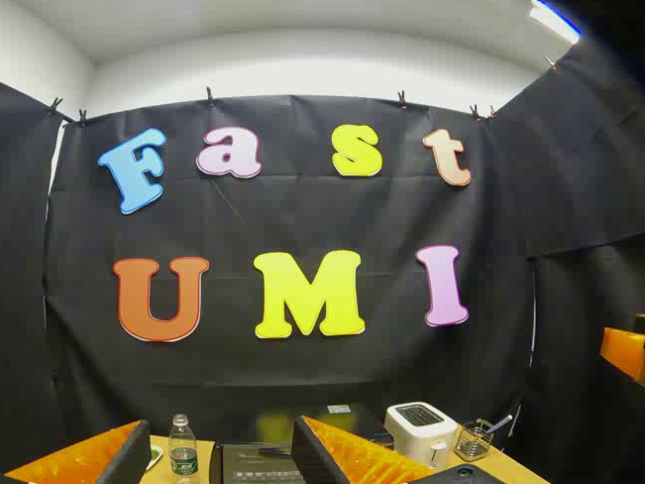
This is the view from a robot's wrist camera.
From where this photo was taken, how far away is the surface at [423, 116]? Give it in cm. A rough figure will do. 132 centimeters
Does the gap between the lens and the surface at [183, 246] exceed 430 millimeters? yes
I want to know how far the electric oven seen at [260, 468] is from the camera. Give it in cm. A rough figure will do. 43 centimeters
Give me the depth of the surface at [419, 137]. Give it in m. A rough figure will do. 1.28 meters
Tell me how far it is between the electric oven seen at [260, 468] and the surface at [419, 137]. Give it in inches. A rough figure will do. 55 inches
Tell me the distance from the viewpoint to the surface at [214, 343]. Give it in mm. 897 millimeters
